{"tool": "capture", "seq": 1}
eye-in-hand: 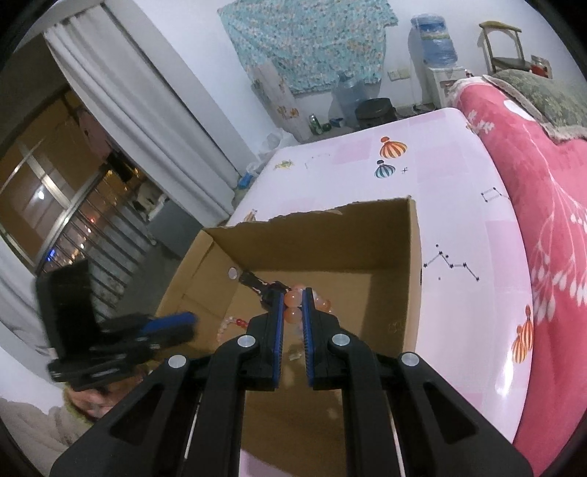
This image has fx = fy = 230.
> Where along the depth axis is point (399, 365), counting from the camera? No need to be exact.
6 centimeters
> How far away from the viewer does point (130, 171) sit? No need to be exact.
180 centimeters
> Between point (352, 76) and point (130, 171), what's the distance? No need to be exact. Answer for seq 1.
222 centimeters
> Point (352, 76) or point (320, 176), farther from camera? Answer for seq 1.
point (352, 76)
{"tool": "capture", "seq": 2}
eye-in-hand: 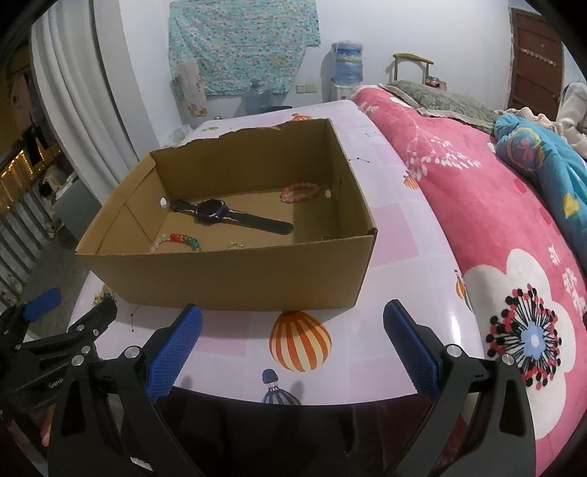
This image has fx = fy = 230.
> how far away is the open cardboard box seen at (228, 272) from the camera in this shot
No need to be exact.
16 centimeters
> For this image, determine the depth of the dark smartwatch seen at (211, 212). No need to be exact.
32 centimeters
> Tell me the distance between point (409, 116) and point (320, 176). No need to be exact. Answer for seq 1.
145 centimeters
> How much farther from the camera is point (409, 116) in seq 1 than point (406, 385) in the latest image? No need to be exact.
119 centimeters
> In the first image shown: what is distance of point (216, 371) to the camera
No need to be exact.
6 centimeters
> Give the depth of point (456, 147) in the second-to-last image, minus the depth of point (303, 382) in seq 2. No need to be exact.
12 centimeters
